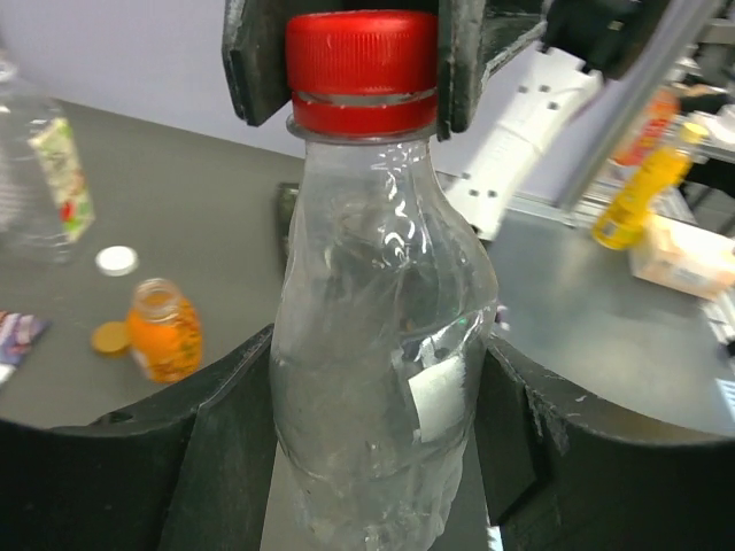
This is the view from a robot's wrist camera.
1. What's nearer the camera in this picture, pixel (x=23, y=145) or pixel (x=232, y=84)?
It looks like pixel (x=232, y=84) is nearer.
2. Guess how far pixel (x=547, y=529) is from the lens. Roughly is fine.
Roughly 8 centimeters.
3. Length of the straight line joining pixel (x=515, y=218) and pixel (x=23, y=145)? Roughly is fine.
69 centimeters or so.
